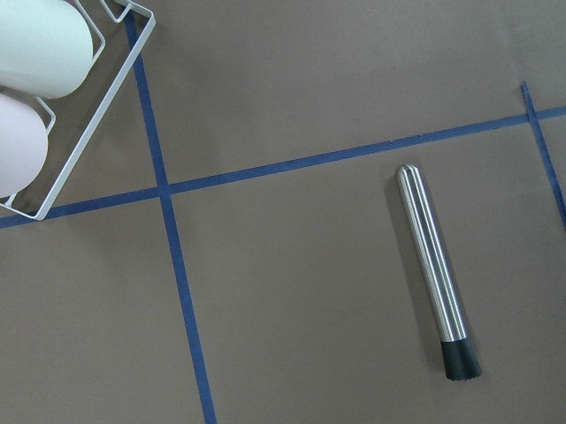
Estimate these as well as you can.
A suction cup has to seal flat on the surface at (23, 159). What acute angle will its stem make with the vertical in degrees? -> 73
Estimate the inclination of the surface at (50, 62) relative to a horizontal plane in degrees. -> 72
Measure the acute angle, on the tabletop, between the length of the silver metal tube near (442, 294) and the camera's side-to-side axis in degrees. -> 77
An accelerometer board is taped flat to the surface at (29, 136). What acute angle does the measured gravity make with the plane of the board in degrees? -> 18
